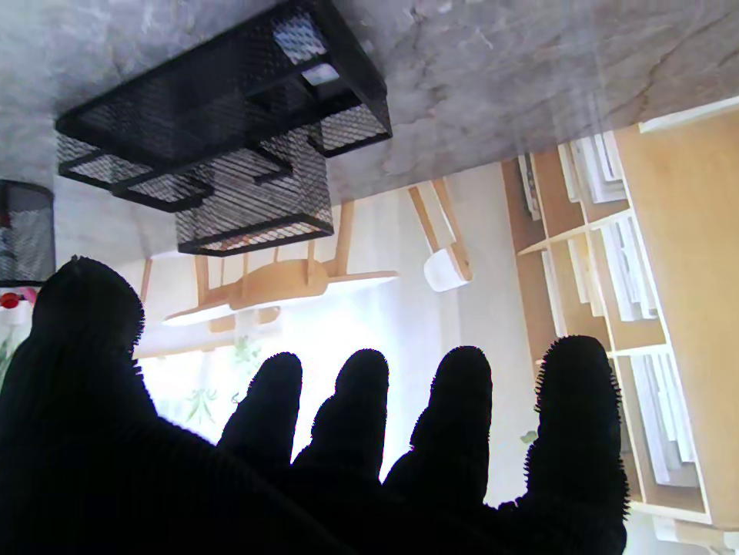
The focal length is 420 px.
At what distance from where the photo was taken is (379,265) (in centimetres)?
51.6

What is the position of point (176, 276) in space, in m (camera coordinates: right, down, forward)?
(-0.329, -0.002, 0.687)

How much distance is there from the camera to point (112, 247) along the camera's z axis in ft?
1.98

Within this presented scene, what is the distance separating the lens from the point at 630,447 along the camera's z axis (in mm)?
375

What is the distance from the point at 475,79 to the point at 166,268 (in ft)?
1.95

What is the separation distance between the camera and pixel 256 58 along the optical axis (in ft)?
0.73

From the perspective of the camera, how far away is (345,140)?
12.00 inches

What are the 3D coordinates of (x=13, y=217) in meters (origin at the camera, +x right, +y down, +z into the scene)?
(-0.321, -0.054, 0.346)

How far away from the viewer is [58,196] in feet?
1.29

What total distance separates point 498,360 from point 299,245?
29.4 centimetres

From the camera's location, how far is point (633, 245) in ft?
1.37

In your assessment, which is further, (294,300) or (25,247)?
(294,300)

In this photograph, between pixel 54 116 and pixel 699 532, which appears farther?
pixel 699 532

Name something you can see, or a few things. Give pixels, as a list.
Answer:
- black mesh desk organizer (222, 131)
- black mesh pen cup (4, 236)

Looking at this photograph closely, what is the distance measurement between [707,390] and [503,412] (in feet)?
0.53

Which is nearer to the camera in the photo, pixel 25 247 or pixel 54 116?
pixel 54 116

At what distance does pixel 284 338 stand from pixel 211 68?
1.196 feet

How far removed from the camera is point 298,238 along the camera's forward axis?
0.30m
